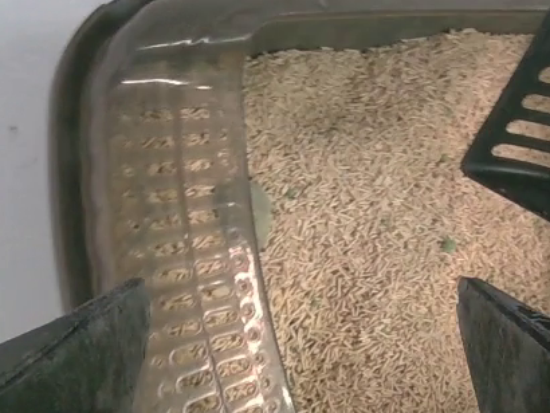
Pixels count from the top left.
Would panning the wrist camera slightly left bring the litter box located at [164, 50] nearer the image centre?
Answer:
yes
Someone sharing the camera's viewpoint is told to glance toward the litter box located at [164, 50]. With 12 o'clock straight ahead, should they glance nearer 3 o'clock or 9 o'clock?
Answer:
9 o'clock
